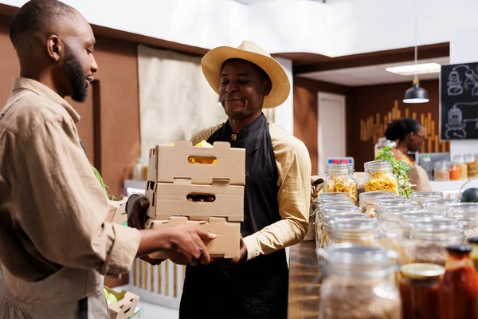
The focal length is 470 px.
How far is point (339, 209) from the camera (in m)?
1.392
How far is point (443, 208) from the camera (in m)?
1.261
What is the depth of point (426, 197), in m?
1.526
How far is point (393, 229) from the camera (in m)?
1.112
